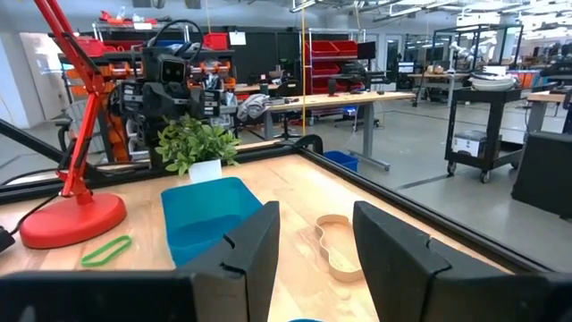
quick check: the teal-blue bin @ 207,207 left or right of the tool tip Left
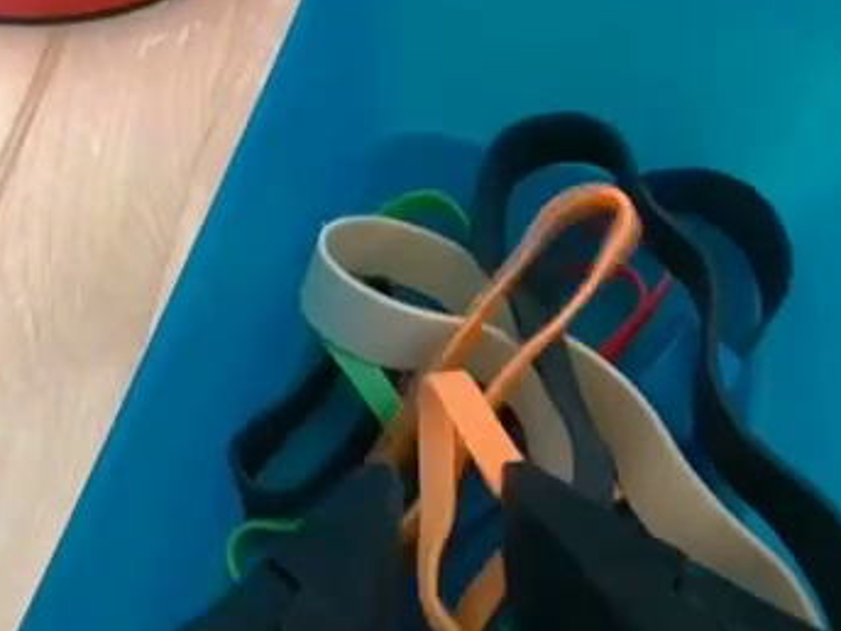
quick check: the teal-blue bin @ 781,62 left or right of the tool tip Right
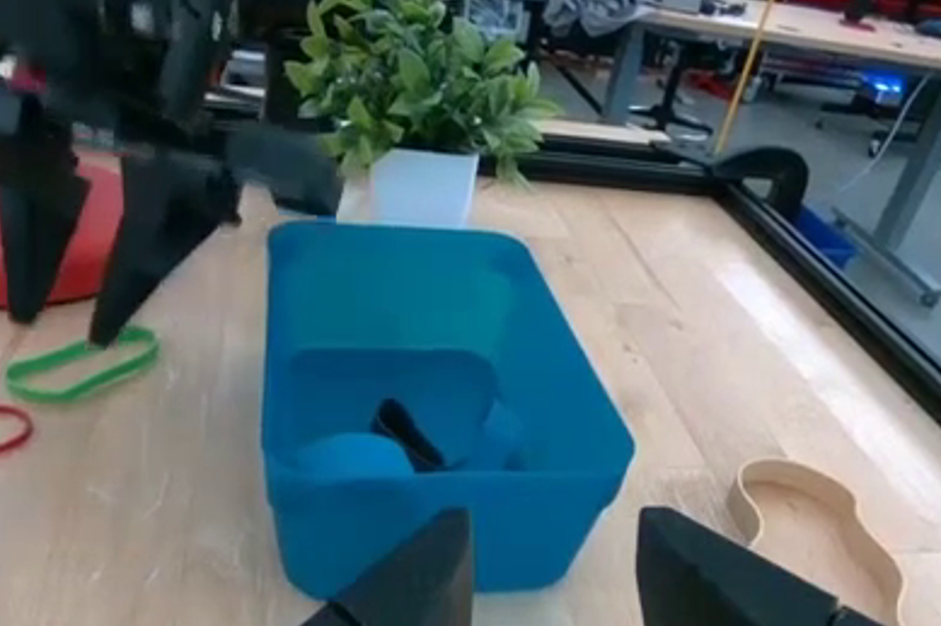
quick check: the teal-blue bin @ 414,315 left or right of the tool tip Left
